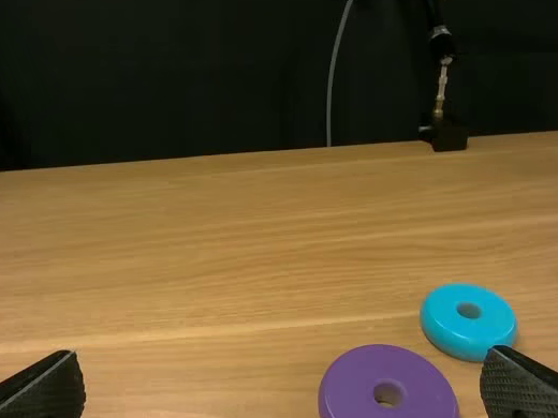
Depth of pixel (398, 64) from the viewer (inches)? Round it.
25 in from the camera.
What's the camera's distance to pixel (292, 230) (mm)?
Its depth is about 422 mm.
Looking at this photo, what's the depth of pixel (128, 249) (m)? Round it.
0.41 m.
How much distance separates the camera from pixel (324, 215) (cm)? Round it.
Roughly 45 cm from the viewpoint.
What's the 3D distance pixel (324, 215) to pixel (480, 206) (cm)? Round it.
It's about 17 cm.
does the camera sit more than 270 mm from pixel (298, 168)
yes
